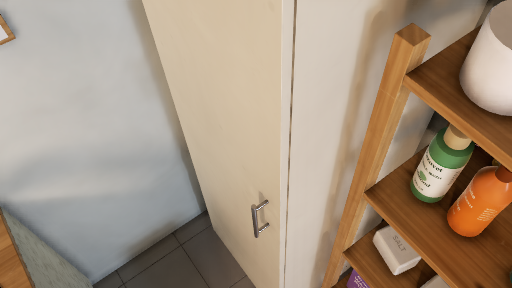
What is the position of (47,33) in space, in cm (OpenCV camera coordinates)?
(-49.4, -26.2, 105.1)

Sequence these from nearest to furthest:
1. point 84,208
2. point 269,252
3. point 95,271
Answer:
point 269,252
point 84,208
point 95,271

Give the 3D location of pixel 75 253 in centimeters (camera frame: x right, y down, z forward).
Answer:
(-71.6, 43.4, 175.9)

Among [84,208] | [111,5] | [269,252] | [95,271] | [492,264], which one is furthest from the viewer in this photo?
[95,271]

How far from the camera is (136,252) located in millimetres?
2063

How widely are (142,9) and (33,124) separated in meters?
0.431

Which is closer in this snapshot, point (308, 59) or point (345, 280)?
point (308, 59)

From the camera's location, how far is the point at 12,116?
114.9 centimetres

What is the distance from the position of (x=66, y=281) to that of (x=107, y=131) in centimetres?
57.1

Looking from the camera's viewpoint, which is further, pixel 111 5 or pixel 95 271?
pixel 95 271

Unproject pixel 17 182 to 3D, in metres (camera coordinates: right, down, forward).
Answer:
(-0.707, 0.114, 1.315)

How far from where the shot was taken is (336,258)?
1253 millimetres

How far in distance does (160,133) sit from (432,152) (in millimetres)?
1031

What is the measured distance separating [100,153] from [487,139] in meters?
1.206

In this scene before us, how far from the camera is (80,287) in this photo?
1698mm

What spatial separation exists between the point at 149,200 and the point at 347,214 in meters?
1.036

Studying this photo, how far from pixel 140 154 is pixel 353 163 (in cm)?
84.7

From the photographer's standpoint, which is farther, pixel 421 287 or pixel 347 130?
pixel 421 287

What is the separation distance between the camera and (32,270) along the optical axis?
4.096ft

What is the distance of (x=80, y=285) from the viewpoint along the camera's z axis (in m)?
1.719

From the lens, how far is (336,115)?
2.567 ft

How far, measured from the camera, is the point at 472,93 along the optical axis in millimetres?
563

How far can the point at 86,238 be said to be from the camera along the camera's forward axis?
1.735 meters
